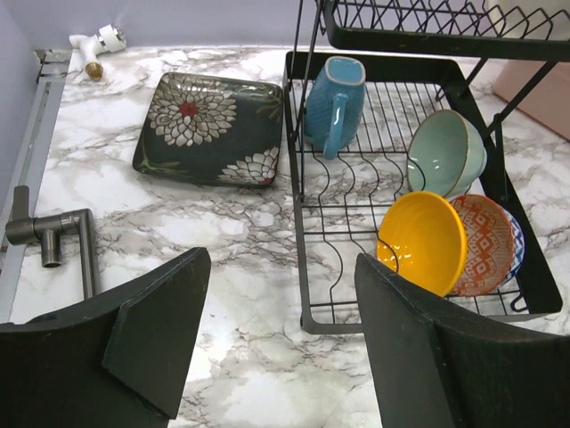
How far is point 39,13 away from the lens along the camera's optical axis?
0.545 meters

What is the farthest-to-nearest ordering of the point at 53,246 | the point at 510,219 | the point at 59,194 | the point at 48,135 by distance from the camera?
the point at 48,135
the point at 59,194
the point at 53,246
the point at 510,219

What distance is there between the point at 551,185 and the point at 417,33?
42.2 cm

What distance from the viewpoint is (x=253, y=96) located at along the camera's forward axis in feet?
1.772

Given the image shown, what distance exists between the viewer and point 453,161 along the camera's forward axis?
0.455 meters

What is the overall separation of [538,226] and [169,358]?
0.565 meters

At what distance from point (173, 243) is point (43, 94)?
14.07 inches

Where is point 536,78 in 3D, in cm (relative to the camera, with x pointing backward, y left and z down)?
(-39.6, -28.6, -16.0)

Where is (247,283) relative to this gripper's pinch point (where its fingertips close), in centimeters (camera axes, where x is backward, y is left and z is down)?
(-27.4, 4.2, 6.1)

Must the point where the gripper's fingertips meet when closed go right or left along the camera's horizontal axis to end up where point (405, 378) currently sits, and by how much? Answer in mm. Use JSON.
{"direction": "right", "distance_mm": 37}

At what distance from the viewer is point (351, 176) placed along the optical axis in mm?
511

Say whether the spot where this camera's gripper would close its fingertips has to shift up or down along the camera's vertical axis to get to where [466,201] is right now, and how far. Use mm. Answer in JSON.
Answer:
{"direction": "up", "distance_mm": 38}

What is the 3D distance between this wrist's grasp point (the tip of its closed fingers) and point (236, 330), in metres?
0.275

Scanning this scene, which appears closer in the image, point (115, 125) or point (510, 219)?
point (510, 219)

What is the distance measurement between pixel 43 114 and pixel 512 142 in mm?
756

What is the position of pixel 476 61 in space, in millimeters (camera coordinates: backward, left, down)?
(-675, -371, -307)

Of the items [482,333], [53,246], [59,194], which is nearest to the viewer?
[482,333]

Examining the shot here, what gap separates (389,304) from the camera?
0.102 metres

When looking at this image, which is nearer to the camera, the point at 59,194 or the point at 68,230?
the point at 68,230

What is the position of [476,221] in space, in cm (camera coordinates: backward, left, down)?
(-40.9, -22.3, 0.4)

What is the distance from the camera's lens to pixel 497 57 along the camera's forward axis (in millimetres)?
300

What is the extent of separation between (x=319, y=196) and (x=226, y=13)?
1.182ft

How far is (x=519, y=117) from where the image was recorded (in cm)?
61.0

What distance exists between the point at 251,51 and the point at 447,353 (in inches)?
25.61

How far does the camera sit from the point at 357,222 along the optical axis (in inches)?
18.75

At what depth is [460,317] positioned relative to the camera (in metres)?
0.079

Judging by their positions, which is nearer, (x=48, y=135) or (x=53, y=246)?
(x=53, y=246)
